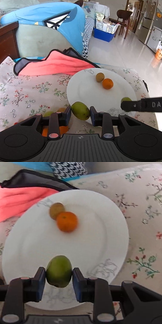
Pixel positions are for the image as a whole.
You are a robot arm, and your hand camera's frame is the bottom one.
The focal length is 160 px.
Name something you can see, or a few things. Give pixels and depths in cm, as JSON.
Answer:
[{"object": "floral cloth", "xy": [157, 222], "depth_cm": 21.8}, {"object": "orange", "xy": [67, 221], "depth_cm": 23.4}, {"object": "small brown-green fruit", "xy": [57, 210], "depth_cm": 25.1}]

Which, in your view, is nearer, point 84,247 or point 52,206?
point 84,247

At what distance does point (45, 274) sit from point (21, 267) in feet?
0.40

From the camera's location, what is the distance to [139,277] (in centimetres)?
19.0

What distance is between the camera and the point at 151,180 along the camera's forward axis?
0.834ft

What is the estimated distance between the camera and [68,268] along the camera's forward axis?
0.14 m

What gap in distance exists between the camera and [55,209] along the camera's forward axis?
0.826 feet

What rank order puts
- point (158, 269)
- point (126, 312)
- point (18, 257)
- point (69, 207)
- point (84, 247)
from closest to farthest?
point (126, 312), point (158, 269), point (84, 247), point (18, 257), point (69, 207)

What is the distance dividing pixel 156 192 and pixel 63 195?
0.542 feet

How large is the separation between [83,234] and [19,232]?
119mm

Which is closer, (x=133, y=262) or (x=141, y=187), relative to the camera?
(x=133, y=262)

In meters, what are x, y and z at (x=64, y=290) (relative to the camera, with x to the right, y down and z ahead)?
(-0.020, 0.061, 0.199)

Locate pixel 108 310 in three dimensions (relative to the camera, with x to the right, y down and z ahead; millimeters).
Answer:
(13, 30, 67)

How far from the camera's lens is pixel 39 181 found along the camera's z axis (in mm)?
340

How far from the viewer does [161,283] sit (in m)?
0.18

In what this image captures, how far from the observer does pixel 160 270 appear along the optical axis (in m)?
0.18

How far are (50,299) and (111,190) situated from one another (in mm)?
208

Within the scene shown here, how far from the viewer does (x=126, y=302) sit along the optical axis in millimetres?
80
